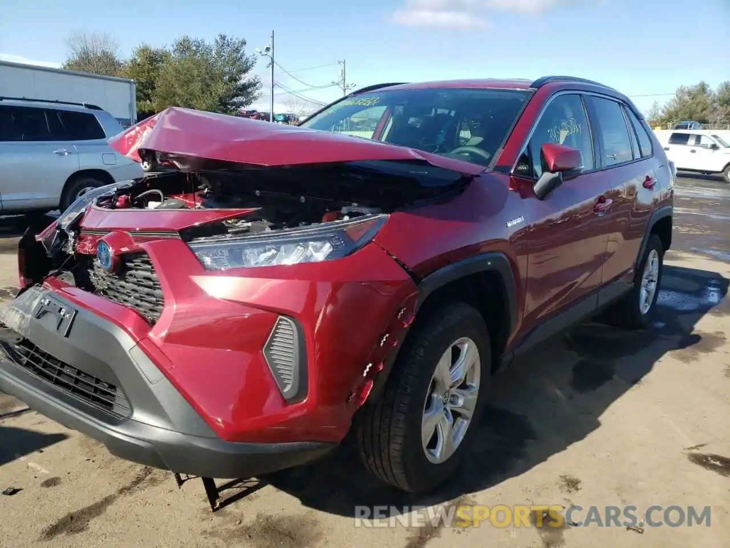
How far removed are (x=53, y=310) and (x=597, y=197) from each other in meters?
2.98

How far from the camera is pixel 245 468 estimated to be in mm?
1914

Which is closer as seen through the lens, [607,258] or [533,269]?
[533,269]

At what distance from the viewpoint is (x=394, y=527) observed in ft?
7.93

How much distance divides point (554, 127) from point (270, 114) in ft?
106

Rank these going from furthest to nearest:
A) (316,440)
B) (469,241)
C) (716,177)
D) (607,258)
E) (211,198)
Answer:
(716,177) → (607,258) → (211,198) → (469,241) → (316,440)

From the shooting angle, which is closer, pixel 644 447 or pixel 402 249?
pixel 402 249

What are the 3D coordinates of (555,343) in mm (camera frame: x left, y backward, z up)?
(-1483, -4609, -543)

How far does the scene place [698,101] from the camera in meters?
54.3

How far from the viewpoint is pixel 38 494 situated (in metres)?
2.54

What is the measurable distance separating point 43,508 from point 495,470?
199cm

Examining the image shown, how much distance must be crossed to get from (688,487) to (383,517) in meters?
1.46

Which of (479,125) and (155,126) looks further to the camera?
(479,125)

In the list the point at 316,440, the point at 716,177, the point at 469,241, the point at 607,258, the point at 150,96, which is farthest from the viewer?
the point at 150,96

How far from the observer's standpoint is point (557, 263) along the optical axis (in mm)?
3201

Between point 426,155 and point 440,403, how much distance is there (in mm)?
1037

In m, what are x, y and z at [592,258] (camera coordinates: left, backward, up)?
(-1.40, -3.65, 0.10)

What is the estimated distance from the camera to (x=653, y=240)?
16.1 feet

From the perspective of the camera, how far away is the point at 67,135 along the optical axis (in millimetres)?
8797

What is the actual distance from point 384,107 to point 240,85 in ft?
113

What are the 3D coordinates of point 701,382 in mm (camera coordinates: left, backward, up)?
(-2271, -4000, -733)

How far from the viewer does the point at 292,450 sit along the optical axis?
1965 millimetres

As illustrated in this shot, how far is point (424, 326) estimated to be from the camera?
2342 mm
